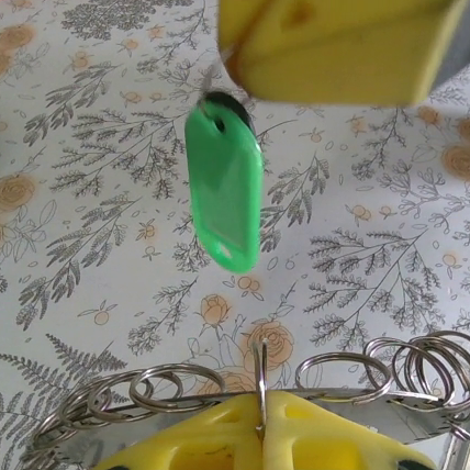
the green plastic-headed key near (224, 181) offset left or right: left 0.3 inches
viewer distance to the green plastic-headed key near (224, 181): 3.8 inches
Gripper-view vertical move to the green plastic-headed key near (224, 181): up
